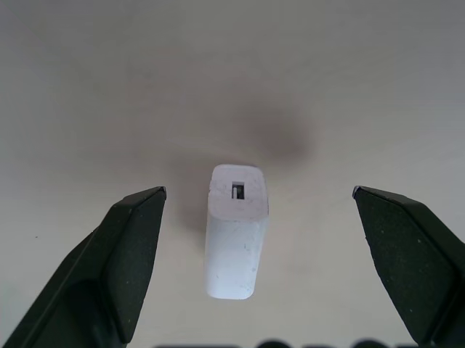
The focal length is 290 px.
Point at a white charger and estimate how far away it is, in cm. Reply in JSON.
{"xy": [234, 238], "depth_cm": 9.4}
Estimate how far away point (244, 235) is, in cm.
9.4
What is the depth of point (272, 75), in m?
0.099
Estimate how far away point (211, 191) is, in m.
0.103
